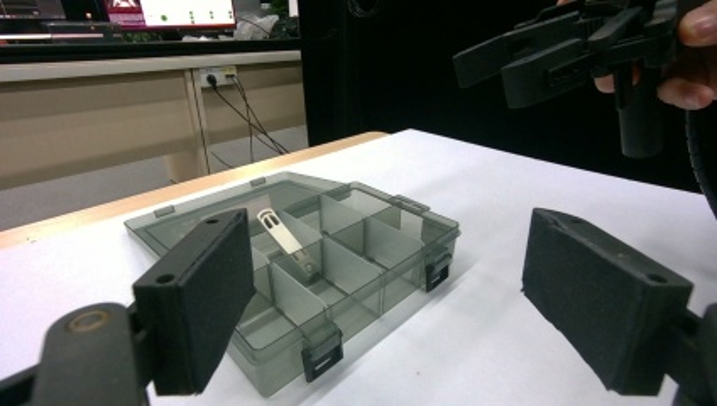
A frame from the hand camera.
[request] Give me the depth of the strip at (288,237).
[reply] Somewhere near 0.308 metres.
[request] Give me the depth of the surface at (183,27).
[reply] Somewhere near 1.448 metres.
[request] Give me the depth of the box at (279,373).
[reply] Somewhere near 0.206 metres.
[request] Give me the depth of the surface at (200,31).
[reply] Somewhere near 1.486 metres.
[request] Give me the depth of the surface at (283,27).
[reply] Somewhere near 1.604 metres.
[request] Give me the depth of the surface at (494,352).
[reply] Somewhere near 0.239 metres.
